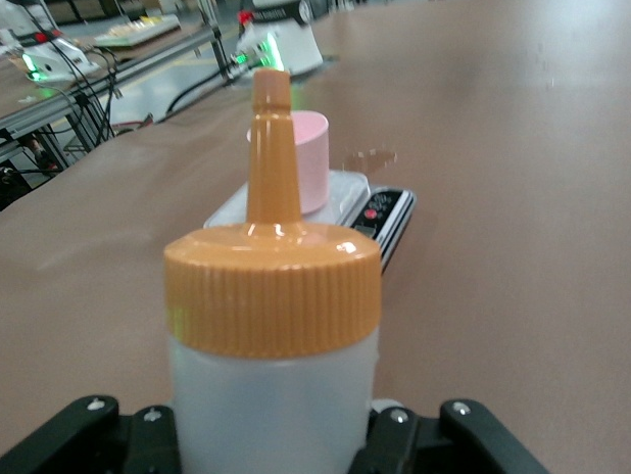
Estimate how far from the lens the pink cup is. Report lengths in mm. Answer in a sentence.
Its depth is about 369 mm.
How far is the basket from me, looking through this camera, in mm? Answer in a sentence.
I'd need a view that shows the basket, and this one doesn't.
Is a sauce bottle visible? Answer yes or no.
Yes.
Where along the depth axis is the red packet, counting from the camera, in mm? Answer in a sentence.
No red packet in view, so I can't say.
